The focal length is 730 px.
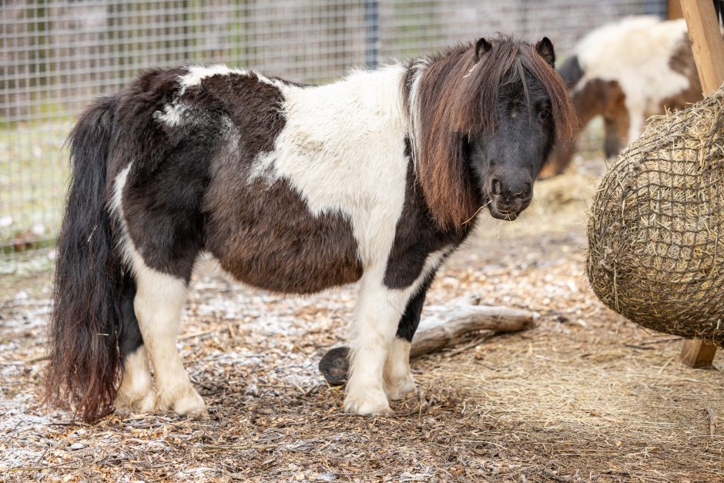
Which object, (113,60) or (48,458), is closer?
(48,458)

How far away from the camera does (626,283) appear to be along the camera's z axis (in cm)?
335

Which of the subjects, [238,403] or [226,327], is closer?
[238,403]

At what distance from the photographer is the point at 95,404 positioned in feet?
12.1

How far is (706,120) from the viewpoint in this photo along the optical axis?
10.5 feet

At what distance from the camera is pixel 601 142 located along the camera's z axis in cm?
1002

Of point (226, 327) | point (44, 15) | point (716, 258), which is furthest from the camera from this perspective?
point (44, 15)

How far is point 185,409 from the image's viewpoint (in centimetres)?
379

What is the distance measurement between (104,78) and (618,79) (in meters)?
5.44

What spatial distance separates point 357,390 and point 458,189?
3.94 ft

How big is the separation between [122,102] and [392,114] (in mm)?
1367

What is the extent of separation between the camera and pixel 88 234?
12.1 ft

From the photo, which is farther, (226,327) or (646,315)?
(226,327)

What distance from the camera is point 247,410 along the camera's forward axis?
3951mm

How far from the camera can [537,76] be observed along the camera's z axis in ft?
11.2

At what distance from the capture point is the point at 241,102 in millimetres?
3766

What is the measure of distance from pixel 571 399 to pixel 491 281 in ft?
7.36

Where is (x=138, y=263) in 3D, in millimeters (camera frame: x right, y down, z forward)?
(-1122, 108, 3678)

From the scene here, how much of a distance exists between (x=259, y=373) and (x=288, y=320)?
0.96m

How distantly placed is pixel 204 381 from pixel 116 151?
150 cm

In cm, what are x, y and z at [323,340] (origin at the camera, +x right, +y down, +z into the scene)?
(-27, 69, 512)

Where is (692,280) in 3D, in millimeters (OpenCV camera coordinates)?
(1427, 170, 3170)

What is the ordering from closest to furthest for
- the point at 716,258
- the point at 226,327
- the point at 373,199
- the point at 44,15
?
1. the point at 716,258
2. the point at 373,199
3. the point at 226,327
4. the point at 44,15
